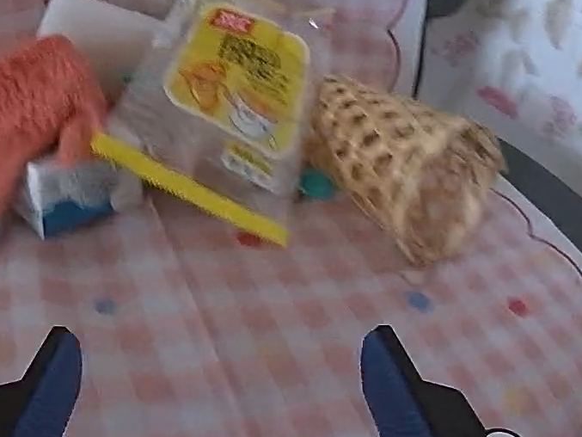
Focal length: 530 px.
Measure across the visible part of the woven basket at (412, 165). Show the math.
Physical span ~ 7.4 cm
Edge pixels: (376, 224), (420, 103)
Span in pixels = sqrt((420 - 376)**2 + (224 - 103)**2) = 129 px
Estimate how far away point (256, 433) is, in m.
0.198
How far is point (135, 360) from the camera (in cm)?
21.4
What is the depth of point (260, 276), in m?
0.272
